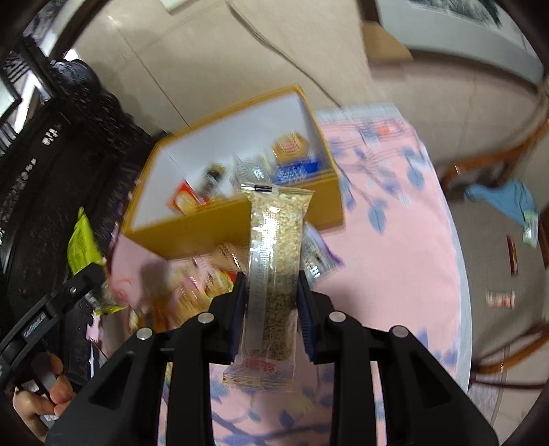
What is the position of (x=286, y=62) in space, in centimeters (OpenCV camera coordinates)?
(2.9, -33.6, 34.4)

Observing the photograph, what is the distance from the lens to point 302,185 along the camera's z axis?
0.660 feet

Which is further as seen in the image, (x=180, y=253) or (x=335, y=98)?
(x=335, y=98)

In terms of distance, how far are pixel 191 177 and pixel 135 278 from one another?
27.1cm

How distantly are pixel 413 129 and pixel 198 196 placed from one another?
45.1 cm

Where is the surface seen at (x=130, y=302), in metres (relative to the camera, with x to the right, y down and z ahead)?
(-0.304, 0.166, 0.356)

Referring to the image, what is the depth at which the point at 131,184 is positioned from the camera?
18.87 inches

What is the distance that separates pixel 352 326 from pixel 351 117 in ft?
1.50

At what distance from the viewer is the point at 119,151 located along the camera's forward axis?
460 mm

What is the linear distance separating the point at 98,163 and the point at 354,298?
65.2 centimetres

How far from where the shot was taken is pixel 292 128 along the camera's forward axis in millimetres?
386

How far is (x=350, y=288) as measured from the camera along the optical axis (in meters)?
0.25

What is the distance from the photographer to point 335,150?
1.205ft

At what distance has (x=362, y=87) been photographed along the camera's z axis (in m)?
0.37

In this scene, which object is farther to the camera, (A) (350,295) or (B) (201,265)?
(B) (201,265)

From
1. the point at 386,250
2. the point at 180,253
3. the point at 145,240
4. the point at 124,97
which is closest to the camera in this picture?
the point at 386,250

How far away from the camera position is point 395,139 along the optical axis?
331 millimetres

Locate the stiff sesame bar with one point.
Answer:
(276, 261)
